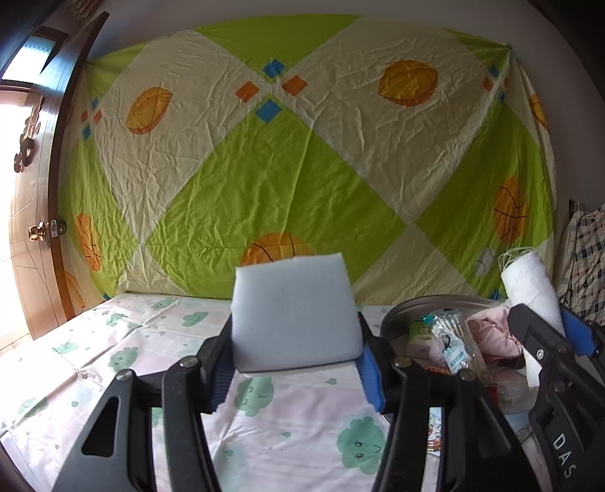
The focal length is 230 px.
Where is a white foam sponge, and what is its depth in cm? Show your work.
Position in the image: (293, 310)
Edge pixels: (232, 321), (354, 304)
Size in pixels = sqrt((354 - 232)**2 + (321 - 304)**2) = 123 px
True size ~ 5.7 cm
Depth = focal length * true size / size in pixels = 230 * 5.7 / 123 = 10.7 cm
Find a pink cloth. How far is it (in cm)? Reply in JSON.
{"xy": [488, 325], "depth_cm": 20.3}
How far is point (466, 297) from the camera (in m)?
0.304
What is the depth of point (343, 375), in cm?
25.8
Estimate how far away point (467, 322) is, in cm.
23.6
